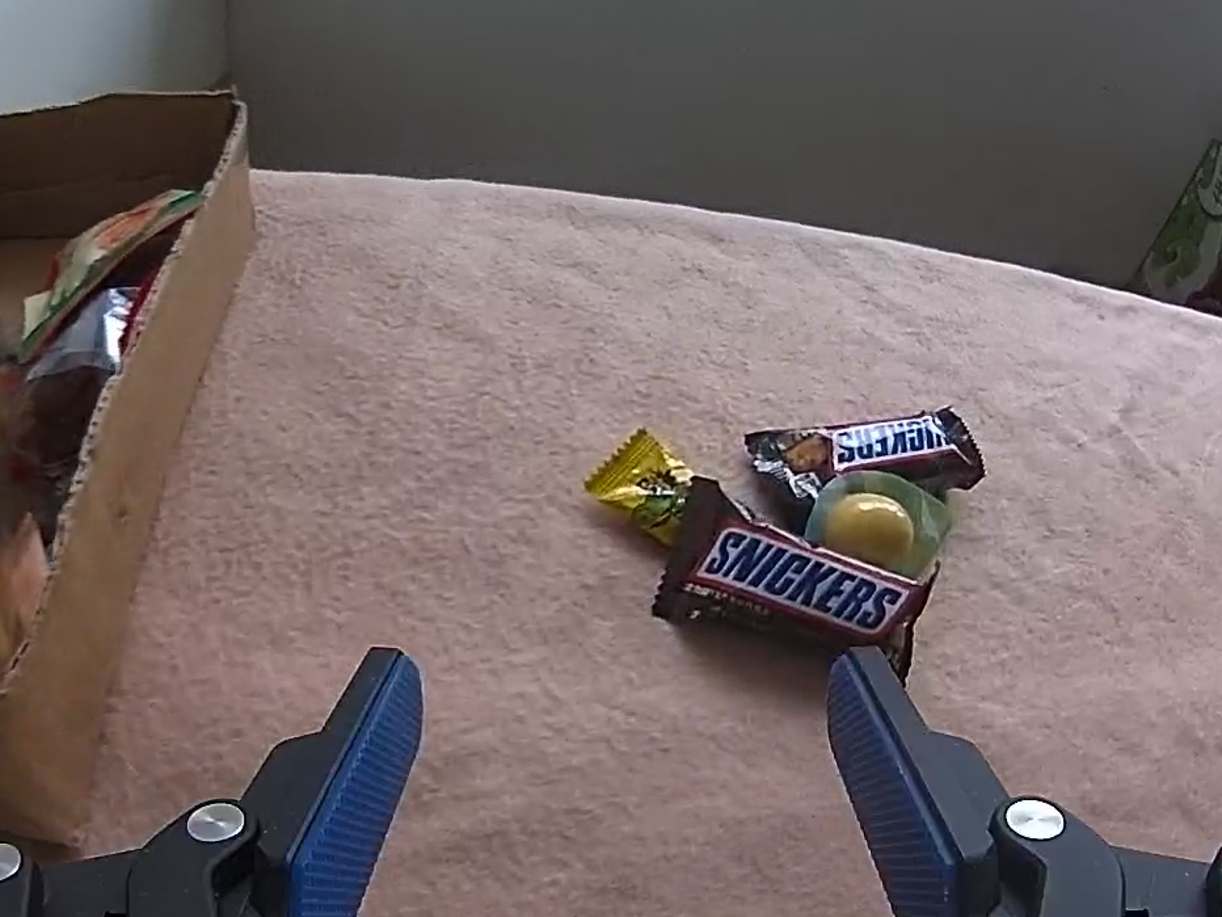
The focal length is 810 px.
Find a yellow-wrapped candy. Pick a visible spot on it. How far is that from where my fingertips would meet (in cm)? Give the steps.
Where the fingertips would meet: at (624, 662), depth ≈ 13.1 cm
Yellow-wrapped candy: at (641, 487), depth ≈ 24.4 cm
Ahead = object depth − fingertip depth = 24.4 − 13.1 = 11.3 cm
Right of the fingertips ≈ 0.5 cm
Down from the fingertips ≈ -2.4 cm
Distance = √(ahead² + right² + down²) = √(11.3² + 0.5² + (-2.4)²) = 11.6 cm
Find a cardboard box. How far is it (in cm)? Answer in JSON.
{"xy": [156, 421], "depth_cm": 20.4}
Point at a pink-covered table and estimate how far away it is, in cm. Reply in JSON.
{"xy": [1100, 762], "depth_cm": 20.8}
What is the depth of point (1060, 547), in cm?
26.6
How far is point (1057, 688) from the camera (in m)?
0.226
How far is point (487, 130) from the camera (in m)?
0.758
